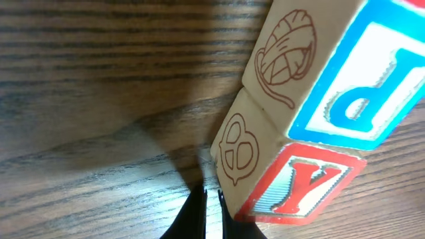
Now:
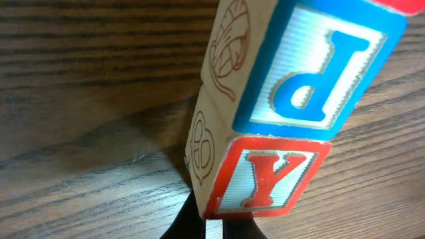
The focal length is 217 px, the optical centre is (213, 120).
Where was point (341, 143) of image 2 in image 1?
hidden
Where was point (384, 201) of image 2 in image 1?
[401, 207]
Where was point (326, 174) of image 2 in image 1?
hidden
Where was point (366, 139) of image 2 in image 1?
[391, 143]
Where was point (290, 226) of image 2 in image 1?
[306, 228]
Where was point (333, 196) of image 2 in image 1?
[352, 200]
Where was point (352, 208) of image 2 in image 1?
[368, 212]
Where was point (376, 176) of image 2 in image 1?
[397, 181]
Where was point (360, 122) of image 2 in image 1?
hidden
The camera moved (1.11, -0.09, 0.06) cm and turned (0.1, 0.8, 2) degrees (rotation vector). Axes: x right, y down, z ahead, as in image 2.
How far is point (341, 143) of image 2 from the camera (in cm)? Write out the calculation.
Same point in image 1: hidden, so can't triangulate
Depth ≈ 10.6 cm
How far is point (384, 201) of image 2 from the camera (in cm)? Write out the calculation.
Same point in image 1: (401, 207)
Lens distortion: small
Without the rotation = (401, 207) rotated by (-0.1, -0.8, -2) degrees = (399, 200)
Shift in x = 399 - 384 = 15 px
Pixels from centre = 399 - 213 = 186 px
Depth = (focal length * move right - pixels from centre * move ahead) / shift = (217 * 1.11 - 186 * 0.06) / 15 = (240.87 - 11.16) / 15 = 229.71 / 15 = 15.3 cm
